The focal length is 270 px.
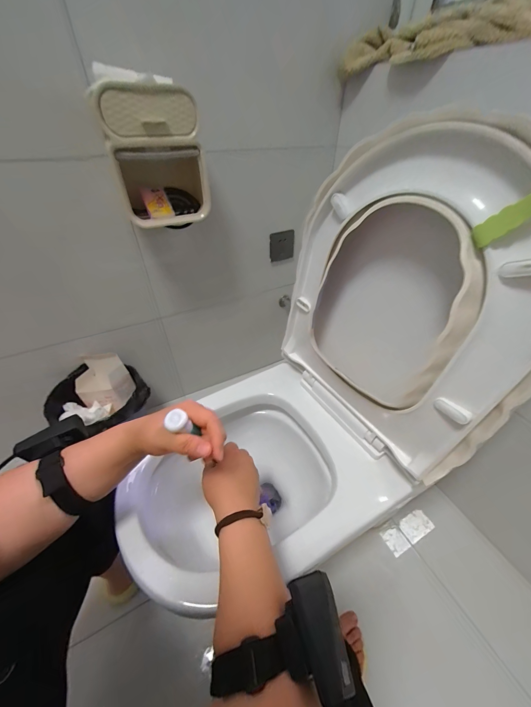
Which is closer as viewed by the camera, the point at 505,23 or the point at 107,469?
the point at 107,469

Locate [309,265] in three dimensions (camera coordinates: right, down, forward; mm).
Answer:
(80, -162, 489)

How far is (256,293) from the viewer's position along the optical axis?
976mm

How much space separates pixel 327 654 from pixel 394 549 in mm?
683

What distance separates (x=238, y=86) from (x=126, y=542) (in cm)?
83.4

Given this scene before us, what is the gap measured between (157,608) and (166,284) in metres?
0.883

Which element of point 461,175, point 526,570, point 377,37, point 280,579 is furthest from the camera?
point 526,570

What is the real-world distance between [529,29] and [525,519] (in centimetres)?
148.4

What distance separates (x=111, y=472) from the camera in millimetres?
322

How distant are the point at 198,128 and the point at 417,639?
114.7 centimetres

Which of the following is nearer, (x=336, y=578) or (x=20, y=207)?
(x=20, y=207)

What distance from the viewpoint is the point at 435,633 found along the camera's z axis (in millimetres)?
605

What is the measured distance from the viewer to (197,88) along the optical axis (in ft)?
1.483

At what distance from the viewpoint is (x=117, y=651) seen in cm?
58.6

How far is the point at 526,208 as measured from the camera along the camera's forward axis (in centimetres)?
22.9

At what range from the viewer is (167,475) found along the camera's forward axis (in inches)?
21.42

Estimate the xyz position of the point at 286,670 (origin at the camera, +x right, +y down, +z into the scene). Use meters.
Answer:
(0.015, 0.236, 0.199)

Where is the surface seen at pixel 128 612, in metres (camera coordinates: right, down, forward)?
(-0.321, 0.608, 0.627)

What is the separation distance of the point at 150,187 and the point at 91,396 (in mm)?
584

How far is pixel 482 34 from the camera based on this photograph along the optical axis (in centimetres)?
45.0

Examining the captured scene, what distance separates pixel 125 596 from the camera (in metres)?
0.643

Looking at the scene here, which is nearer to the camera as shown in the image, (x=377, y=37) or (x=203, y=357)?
(x=377, y=37)

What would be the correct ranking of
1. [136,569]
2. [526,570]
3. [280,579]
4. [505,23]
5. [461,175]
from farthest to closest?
[526,570] > [505,23] > [136,569] > [461,175] > [280,579]
